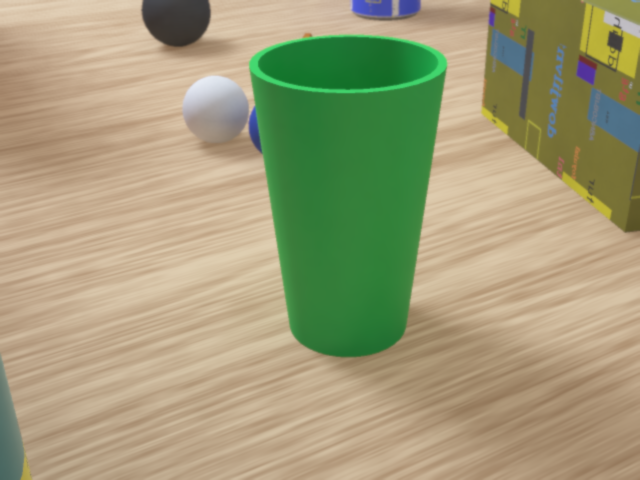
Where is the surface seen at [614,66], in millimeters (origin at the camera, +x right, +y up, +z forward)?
(137, 81, 382)

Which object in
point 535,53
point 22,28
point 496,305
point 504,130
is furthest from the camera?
point 22,28

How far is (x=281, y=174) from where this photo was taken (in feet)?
0.913

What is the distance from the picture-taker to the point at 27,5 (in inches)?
32.74

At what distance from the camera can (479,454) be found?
26.5cm

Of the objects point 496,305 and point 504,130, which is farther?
point 504,130

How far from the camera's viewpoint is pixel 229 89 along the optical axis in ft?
1.574

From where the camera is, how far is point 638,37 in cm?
36.1

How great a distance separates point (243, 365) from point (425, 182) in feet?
0.314

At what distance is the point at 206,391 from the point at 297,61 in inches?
4.91

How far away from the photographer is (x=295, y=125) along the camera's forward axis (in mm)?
262

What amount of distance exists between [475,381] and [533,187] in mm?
172

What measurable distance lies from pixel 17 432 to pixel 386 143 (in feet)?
0.453

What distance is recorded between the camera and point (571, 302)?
1.120 ft

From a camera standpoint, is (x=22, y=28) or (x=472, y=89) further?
(x=22, y=28)

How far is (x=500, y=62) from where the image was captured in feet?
1.634

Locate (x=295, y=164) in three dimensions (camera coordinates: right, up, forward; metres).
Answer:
(-0.008, 0.025, 0.271)
